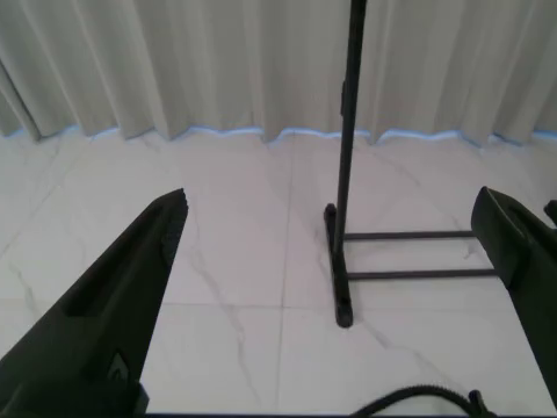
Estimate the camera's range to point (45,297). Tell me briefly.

Point (45,297) sits 3.2 feet from the camera.

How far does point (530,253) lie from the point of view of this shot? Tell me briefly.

Seen from the camera, point (530,253) lies at a depth of 0.5 feet.

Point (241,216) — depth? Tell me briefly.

The camera sees point (241,216) at a depth of 3.9 feet.

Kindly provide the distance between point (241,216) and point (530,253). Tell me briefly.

Going straight from point (241,216) to point (530,253) covers 3.5 feet.

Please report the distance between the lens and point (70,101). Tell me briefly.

The range from the camera to point (70,101) is 4.6 feet.

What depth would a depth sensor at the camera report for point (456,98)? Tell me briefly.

From the viewpoint of this photo, point (456,98) is 4.5 feet away.

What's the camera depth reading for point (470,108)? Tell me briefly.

From where the picture was taken, point (470,108) is about 4.6 feet away.

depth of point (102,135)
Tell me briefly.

The z-distance from the camera to point (102,135) is 5.0 feet.

